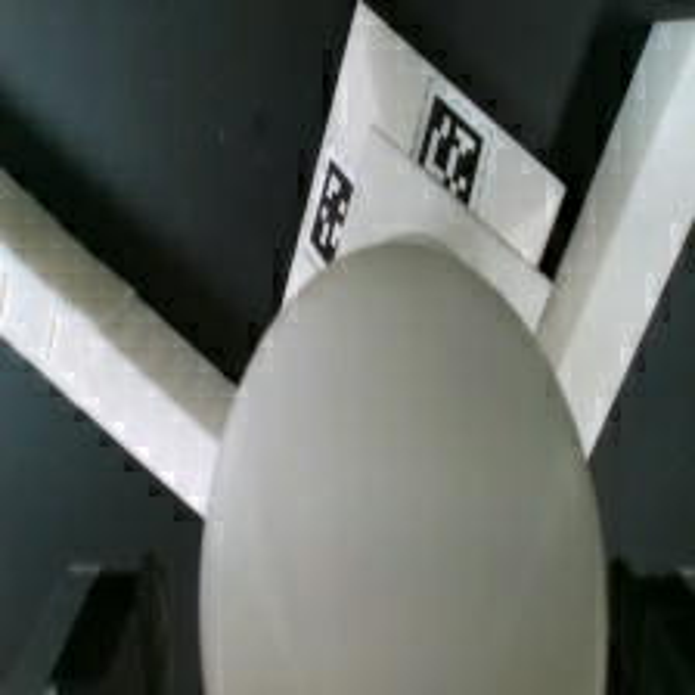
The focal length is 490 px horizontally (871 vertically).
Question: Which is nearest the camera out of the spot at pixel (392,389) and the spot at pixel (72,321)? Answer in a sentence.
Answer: Depth-wise, of the spot at pixel (392,389) and the spot at pixel (72,321), the nearer is the spot at pixel (392,389).

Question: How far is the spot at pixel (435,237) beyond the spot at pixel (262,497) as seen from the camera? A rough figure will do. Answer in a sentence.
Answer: Behind the spot at pixel (262,497), at a greater camera distance, sits the spot at pixel (435,237), by 57 mm.

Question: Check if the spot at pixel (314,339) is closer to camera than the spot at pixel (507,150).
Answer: Yes

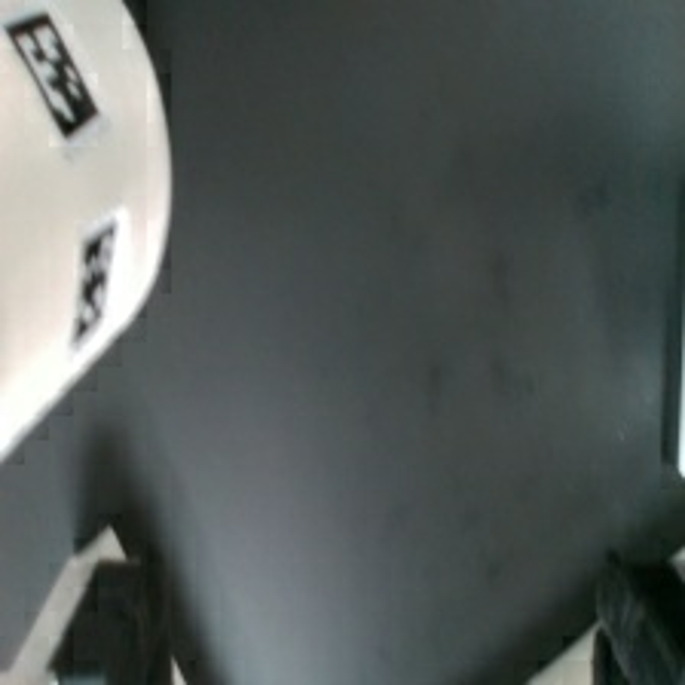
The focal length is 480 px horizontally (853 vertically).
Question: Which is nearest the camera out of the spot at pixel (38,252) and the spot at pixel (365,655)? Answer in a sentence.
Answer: Depth-wise, of the spot at pixel (38,252) and the spot at pixel (365,655), the nearer is the spot at pixel (38,252).

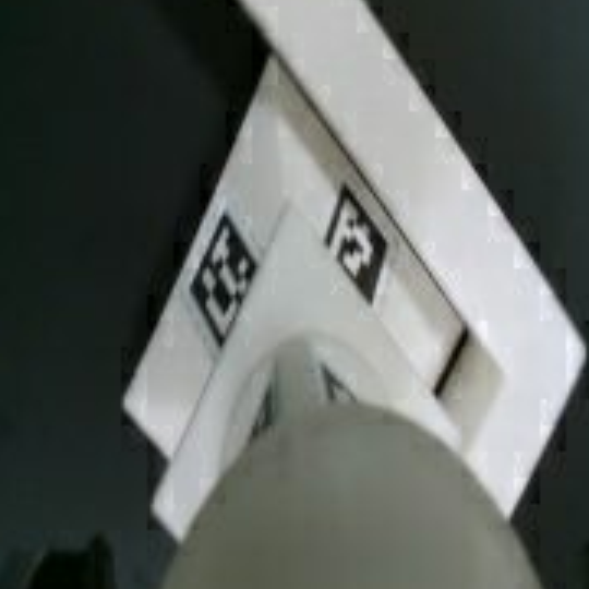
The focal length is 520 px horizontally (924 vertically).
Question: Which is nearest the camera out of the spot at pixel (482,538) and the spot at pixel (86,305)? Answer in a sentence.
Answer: Depth-wise, of the spot at pixel (482,538) and the spot at pixel (86,305), the nearer is the spot at pixel (482,538).

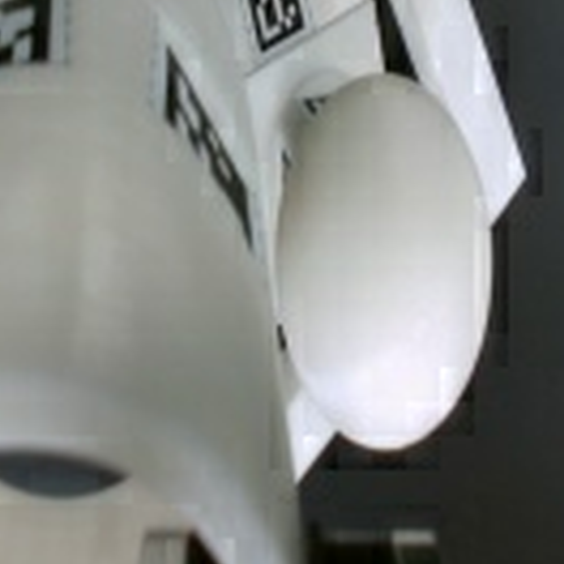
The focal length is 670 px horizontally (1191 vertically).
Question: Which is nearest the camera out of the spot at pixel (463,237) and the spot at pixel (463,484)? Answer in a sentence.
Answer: Depth-wise, of the spot at pixel (463,237) and the spot at pixel (463,484), the nearer is the spot at pixel (463,237).

